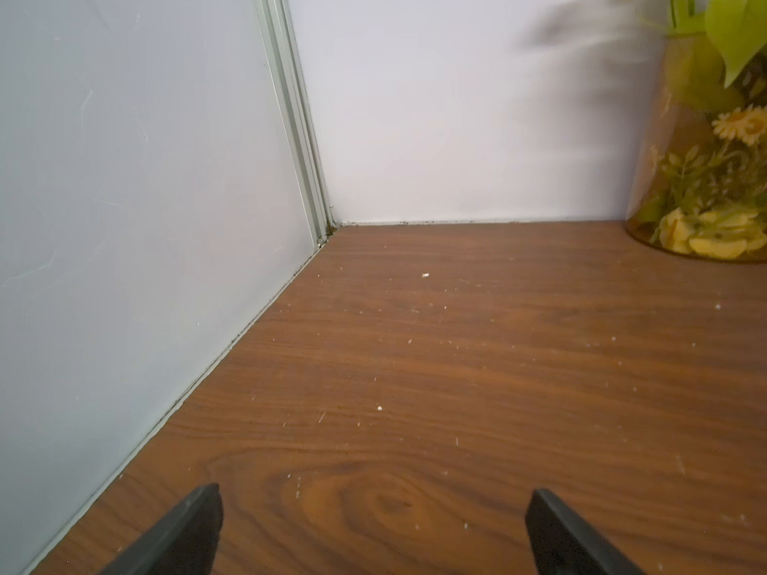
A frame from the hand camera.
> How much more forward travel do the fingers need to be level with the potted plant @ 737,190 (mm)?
230 mm or so.
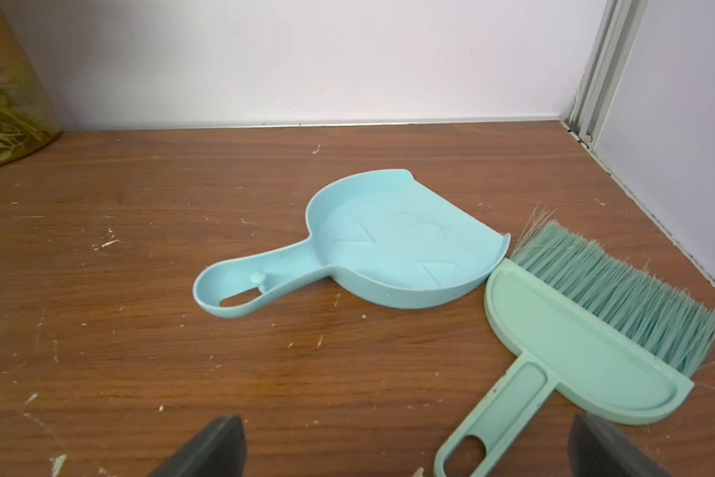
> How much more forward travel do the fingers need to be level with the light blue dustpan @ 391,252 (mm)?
169 mm or so.
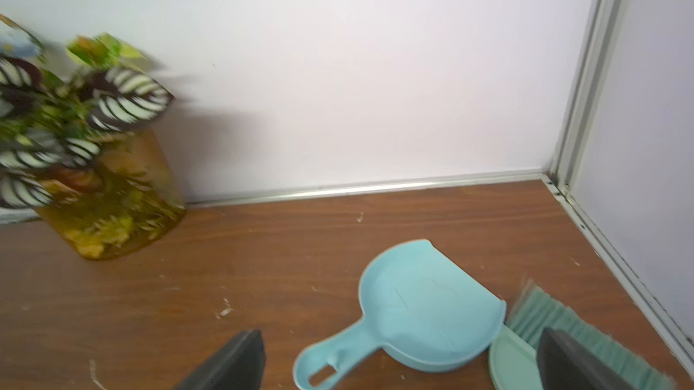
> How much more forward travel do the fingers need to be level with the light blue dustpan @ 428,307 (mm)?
167 mm or so.
